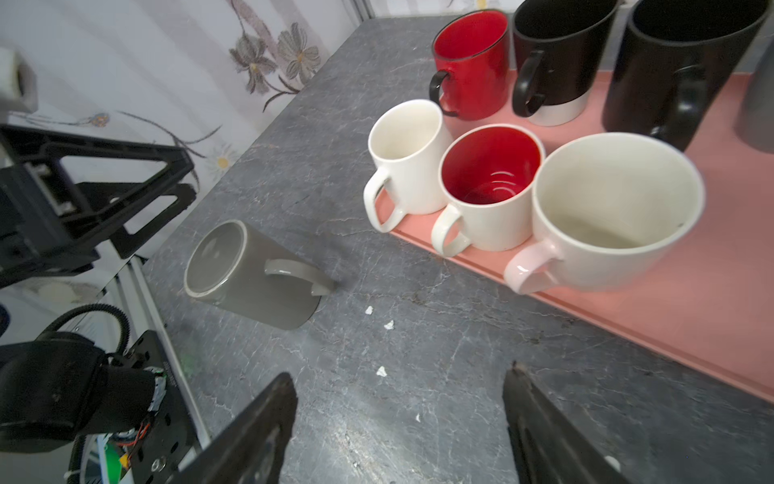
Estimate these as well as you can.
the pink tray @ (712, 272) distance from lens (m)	0.206
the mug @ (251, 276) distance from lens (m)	0.250
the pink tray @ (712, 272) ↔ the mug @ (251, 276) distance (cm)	37.4
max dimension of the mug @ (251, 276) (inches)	5.3
